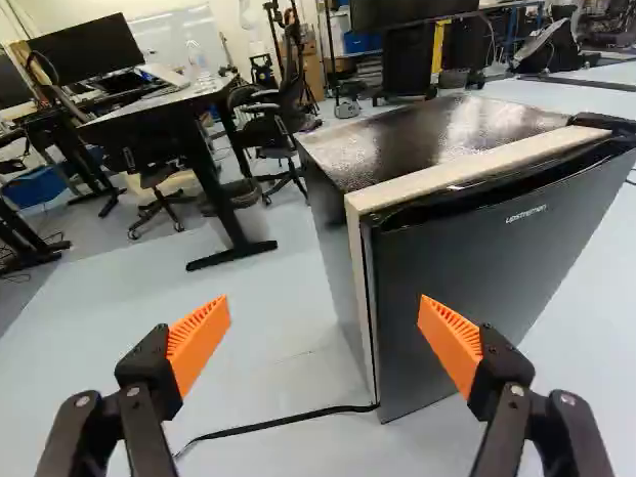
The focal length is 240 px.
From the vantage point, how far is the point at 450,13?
286.8 centimetres

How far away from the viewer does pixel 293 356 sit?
94.3cm

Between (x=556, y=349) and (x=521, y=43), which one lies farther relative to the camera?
(x=521, y=43)

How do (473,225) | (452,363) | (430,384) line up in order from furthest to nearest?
1. (430,384)
2. (473,225)
3. (452,363)

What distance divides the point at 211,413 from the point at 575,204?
43.96 inches

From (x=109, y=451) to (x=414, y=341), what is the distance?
47.7cm

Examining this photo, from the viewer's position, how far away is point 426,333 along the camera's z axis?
16.9cm

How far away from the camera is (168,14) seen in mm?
3592

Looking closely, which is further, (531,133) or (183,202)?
(183,202)

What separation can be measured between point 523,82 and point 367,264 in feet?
16.790

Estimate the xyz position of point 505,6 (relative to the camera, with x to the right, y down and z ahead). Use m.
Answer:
(3.511, -4.354, 4.427)

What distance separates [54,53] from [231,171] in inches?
56.96

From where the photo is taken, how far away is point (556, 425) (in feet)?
0.291

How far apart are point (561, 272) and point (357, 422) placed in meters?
0.691

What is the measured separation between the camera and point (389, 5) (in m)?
2.970

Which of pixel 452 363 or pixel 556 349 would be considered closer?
pixel 452 363

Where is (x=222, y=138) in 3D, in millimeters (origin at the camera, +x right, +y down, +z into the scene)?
(-1430, -1502, 3776)

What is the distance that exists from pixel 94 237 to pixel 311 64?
417.7 centimetres

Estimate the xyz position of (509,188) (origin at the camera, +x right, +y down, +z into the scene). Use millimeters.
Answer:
(256, -66, 320)

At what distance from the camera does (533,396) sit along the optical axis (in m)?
0.102

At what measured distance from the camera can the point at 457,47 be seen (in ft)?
11.356

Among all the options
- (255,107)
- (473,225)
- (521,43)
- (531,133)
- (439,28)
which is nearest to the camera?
(473,225)

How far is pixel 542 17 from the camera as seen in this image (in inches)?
166.71
